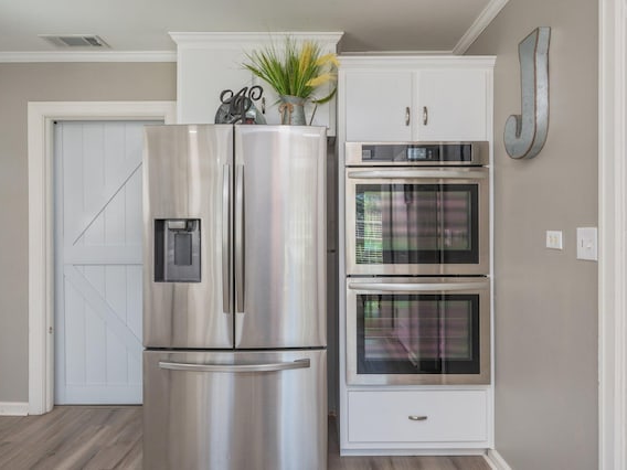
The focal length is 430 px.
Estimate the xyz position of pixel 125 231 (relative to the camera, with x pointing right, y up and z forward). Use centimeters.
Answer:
(-137, 3, 314)

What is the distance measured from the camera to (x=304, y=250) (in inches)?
82.4

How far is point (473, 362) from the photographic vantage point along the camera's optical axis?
2325 mm

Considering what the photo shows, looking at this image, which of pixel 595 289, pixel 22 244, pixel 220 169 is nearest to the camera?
pixel 595 289

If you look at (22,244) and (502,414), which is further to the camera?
(22,244)

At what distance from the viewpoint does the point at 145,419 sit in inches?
82.9

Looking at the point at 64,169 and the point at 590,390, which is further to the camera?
the point at 64,169

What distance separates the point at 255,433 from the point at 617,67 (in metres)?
2.05

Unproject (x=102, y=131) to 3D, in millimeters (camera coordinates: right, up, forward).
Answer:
(-1530, 747, 3129)

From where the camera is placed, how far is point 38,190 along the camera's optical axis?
2.99m

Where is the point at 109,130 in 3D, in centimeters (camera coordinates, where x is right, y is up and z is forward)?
(-147, 75, 313)

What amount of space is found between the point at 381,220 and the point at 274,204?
23.9 inches

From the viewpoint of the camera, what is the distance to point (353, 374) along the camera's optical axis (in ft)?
7.65

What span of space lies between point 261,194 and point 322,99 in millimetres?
858

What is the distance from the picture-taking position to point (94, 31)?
2622 millimetres

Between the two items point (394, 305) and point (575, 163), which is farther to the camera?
point (394, 305)

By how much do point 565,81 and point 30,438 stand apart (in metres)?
3.44

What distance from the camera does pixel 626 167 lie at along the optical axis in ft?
4.52

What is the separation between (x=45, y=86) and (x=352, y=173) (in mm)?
2290

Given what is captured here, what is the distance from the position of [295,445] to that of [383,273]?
0.96m

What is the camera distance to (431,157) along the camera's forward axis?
91.5 inches

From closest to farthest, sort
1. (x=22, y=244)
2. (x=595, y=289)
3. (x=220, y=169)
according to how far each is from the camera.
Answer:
(x=595, y=289), (x=220, y=169), (x=22, y=244)

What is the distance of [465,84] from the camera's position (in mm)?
2370
